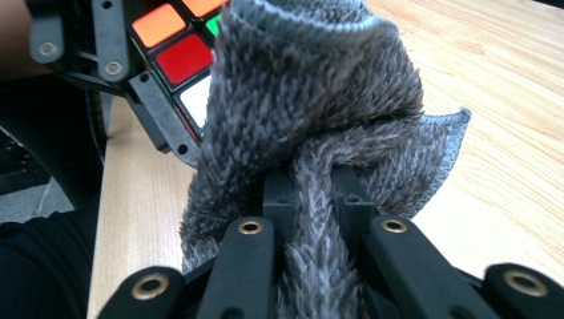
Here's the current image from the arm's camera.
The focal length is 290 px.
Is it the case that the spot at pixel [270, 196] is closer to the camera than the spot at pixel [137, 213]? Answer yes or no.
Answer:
Yes
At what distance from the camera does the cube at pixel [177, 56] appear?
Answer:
10.0 cm
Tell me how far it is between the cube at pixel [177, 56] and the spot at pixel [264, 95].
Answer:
5.0 cm
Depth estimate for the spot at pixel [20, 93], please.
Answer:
30.5 cm
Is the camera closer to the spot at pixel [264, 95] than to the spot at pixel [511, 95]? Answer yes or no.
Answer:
Yes
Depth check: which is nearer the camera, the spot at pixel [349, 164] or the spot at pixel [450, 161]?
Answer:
The spot at pixel [349, 164]
